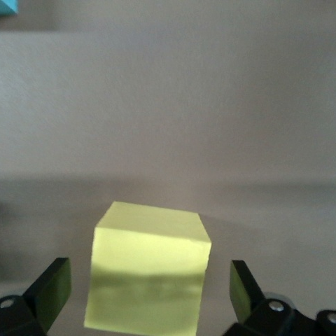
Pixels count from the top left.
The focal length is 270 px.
In the plane at right angles to the fingers, the tool must move to align with the yellow block near (148, 270) by 0mm left and 9mm up.
The range from the camera to the yellow block near (148, 270) is 149mm.
